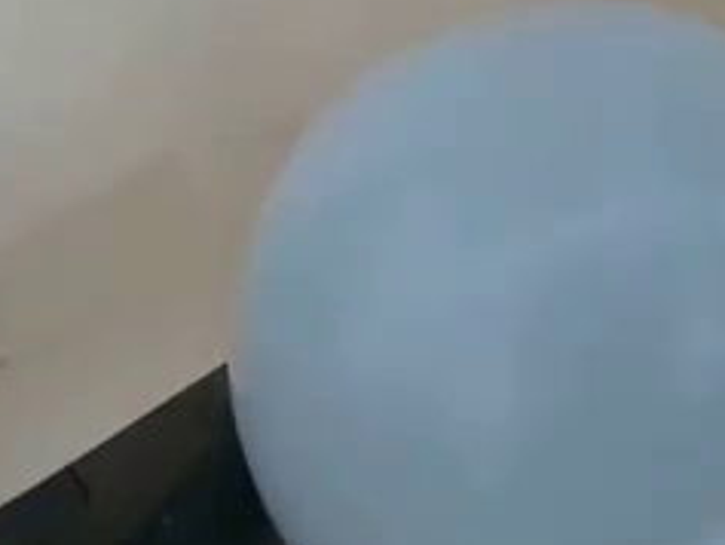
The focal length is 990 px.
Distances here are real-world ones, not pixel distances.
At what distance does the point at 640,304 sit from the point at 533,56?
0.020 m

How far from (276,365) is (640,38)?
37 mm

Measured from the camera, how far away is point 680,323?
0.067 metres

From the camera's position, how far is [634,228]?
0.067 m

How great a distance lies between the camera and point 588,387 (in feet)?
0.224

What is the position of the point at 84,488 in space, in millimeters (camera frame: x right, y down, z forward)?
(-19, 15, 72)

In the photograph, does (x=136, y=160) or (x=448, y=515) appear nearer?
(x=448, y=515)

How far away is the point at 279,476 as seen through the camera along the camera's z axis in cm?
7.8

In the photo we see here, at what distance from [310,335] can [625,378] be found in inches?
0.91

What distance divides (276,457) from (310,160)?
0.076 ft

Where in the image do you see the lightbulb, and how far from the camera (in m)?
[579,347], 0.068 m

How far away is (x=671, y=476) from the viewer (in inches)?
2.71

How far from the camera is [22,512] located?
0.069 metres

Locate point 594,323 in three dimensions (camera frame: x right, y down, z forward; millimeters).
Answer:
(16, 3, 68)

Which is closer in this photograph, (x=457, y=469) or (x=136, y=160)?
(x=457, y=469)

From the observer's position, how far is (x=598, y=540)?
7.0cm

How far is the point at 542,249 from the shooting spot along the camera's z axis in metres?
0.068
